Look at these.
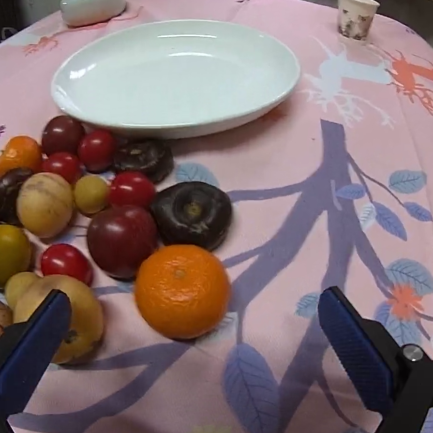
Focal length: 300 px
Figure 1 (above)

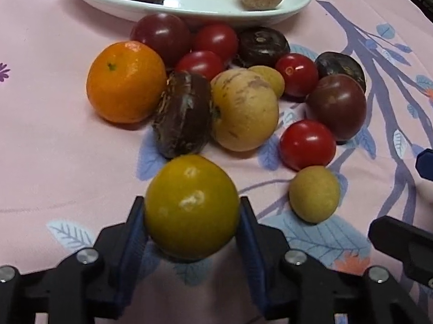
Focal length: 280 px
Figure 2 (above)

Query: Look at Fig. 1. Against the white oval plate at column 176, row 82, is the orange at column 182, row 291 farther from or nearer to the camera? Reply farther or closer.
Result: Closer
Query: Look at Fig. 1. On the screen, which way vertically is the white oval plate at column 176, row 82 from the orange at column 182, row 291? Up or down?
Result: Up
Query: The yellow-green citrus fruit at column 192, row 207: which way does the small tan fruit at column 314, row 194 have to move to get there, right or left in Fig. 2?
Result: Left
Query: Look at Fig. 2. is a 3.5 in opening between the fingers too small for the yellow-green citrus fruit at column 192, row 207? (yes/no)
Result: No
